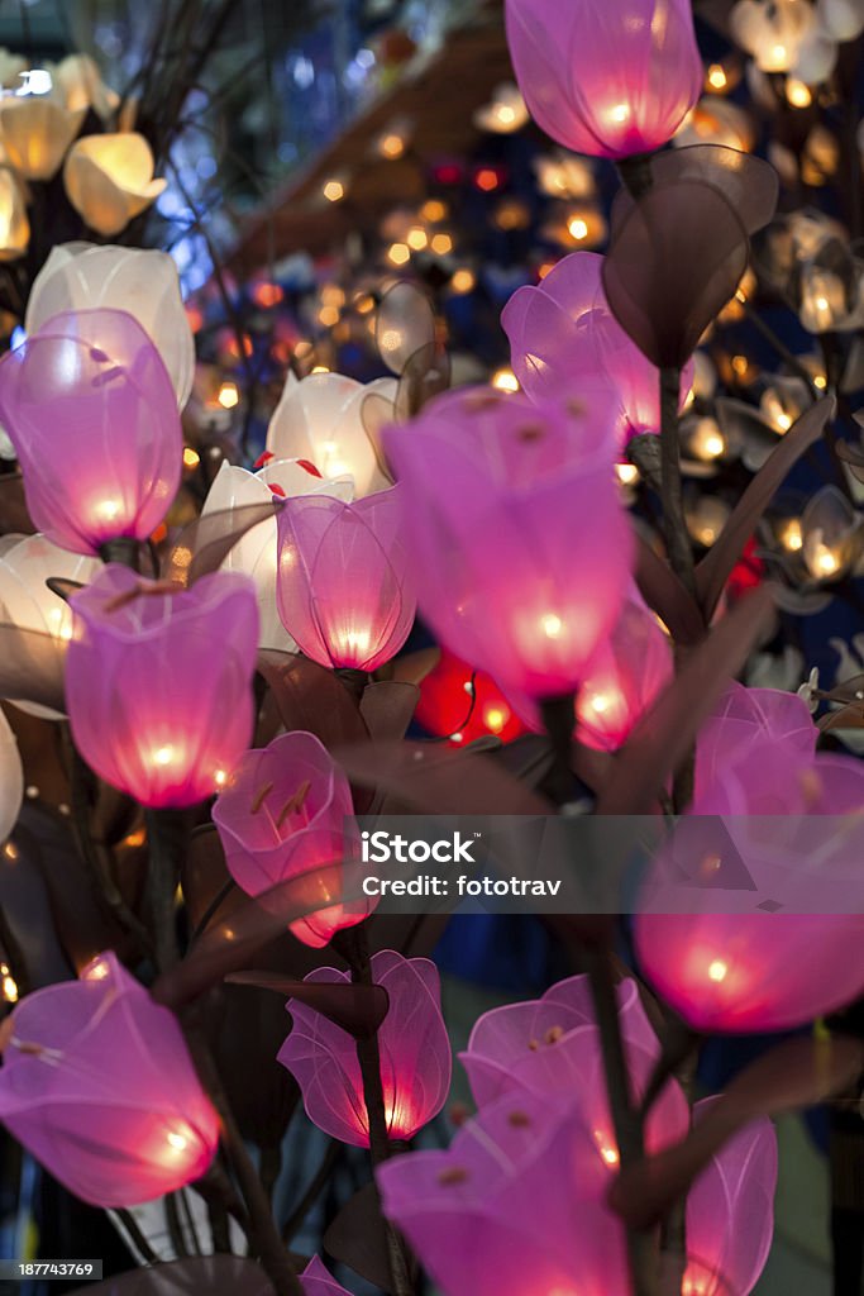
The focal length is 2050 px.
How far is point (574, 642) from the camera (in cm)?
49.8
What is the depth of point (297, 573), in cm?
63.6
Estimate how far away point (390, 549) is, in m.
0.636
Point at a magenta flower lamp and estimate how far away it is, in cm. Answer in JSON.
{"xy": [515, 532], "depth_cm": 48.2}
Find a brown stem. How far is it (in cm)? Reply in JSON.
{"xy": [672, 481], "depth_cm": 59.9}
